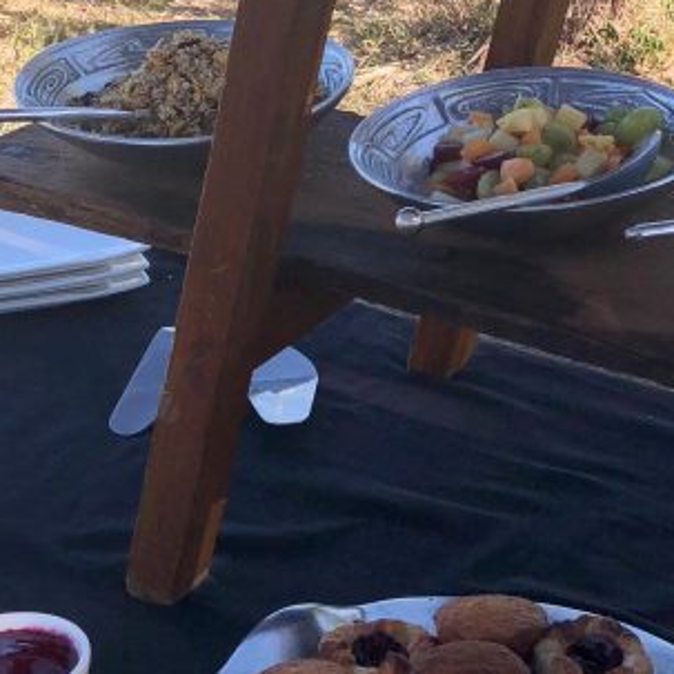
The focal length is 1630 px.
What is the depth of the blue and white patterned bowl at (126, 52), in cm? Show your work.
Edge pixels: (10, 100), (355, 62)
Actual size across the line of sight ≈ 34.2 cm
Size in the image = √((355 - 10)² + (100 - 62)²) = 347 px
Depth = focal length × actual size / size in the image = 1630 × 34.2 / 347 = 160.7 cm
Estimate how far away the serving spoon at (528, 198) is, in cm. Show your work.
Edge pixels: (399, 230), (662, 148)
Actual size across the line of sight ≈ 21.1 cm
Size in the image = √((662 - 399)² + (230 - 148)²) = 275 px
Depth = focal length × actual size / size in the image = 1630 × 21.1 / 275 = 125.1 cm
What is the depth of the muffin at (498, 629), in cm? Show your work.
Edge pixels: (435, 611), (545, 633)
Actual size across the line of sight ≈ 8.3 cm
Size in the image = √((545 - 435)² + (633 - 611)²) = 112 px
Depth = focal length × actual size / size in the image = 1630 × 8.3 / 112 = 120.8 cm
